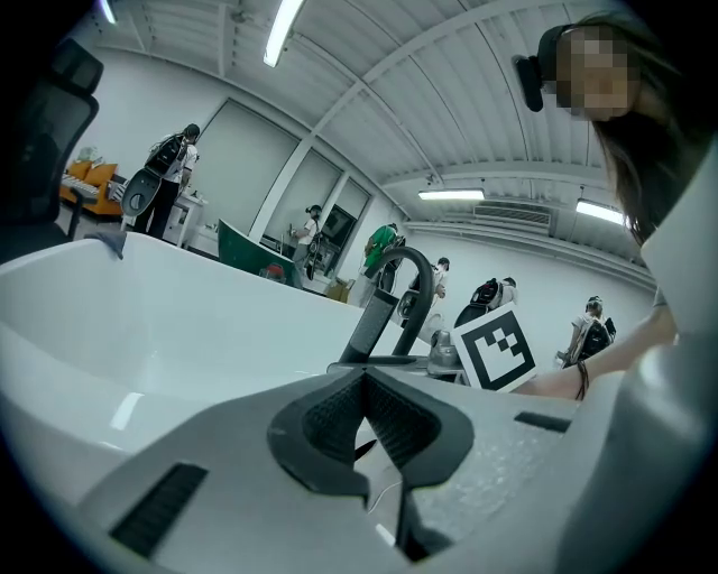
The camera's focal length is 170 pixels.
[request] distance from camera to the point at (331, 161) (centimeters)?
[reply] Around 302.3 centimeters.
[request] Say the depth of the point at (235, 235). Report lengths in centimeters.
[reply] Its depth is about 189.3 centimeters.
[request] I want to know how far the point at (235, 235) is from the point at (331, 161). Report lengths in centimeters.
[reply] Roughly 241.0 centimeters.
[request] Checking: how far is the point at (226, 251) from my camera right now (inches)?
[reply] Estimated at 77.9 inches.
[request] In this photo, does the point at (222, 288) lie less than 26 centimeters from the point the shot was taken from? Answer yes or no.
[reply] no
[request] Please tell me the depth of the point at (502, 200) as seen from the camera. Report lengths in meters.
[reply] About 2.081 meters from the camera.
